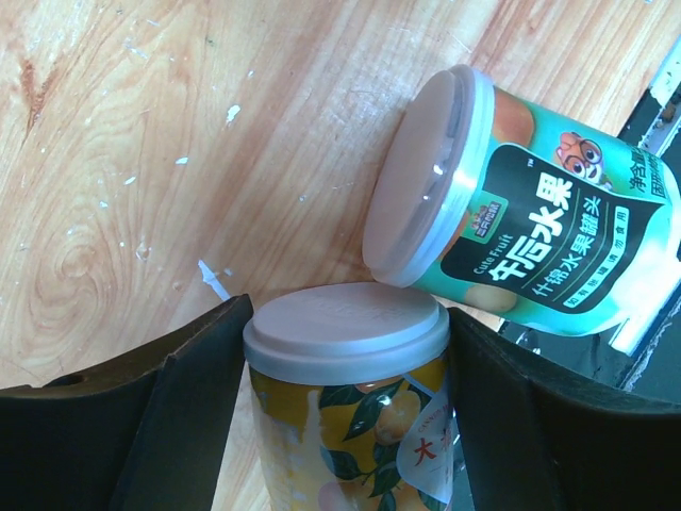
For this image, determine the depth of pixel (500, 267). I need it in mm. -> approx. 110 mm
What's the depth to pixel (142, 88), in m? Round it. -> approx. 0.15 m
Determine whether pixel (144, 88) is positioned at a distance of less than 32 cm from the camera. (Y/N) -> Y
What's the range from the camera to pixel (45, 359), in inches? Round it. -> approx. 7 in
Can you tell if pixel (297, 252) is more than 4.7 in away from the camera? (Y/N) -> Y
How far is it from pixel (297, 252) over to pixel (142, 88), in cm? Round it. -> approx. 8 cm
